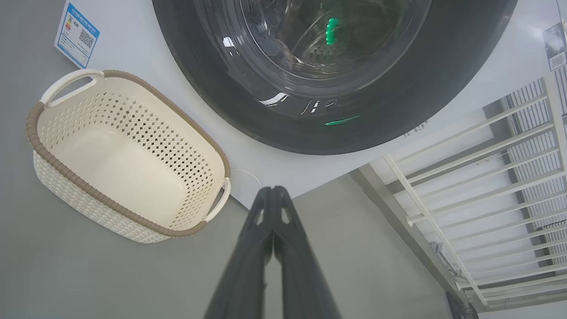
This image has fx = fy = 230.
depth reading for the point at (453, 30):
282 mm
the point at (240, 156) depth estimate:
506 mm
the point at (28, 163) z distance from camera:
334 mm
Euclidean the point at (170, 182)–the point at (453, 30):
561 mm
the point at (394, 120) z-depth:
356 mm
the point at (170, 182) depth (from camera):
510 mm
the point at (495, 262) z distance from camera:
1772 mm
